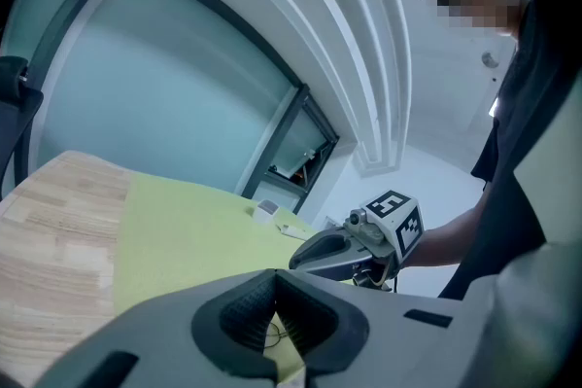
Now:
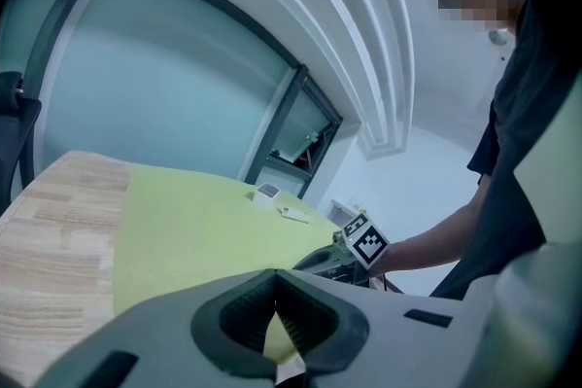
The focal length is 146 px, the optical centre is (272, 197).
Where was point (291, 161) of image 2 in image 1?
[288, 177]
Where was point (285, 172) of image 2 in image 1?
[281, 188]
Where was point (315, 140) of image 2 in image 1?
[311, 157]
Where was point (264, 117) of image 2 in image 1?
[264, 133]
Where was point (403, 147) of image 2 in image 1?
[396, 166]
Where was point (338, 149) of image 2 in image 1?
[334, 167]
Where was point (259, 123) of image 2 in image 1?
[259, 139]
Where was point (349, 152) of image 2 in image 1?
[344, 170]
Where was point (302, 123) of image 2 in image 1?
[300, 140]
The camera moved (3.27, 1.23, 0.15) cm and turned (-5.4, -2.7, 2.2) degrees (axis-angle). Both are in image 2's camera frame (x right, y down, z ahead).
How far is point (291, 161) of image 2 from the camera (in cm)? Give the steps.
In image 1: (288, 177)
Lens distortion: small
Without the rotation = (288, 177) rotated by (5.4, 2.7, -2.2) degrees = (294, 162)
Parallax in x = 294 − 291 = 3 px, too small to triangulate
Depth by eye ≈ 193.6 cm
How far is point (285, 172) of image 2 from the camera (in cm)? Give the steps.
In image 1: (281, 188)
Lens distortion: small
Without the rotation = (281, 188) rotated by (5.4, 2.7, -2.2) degrees = (287, 174)
Parallax in x = 287 − 285 = 2 px, too small to triangulate
Depth by eye ≈ 159.0 cm
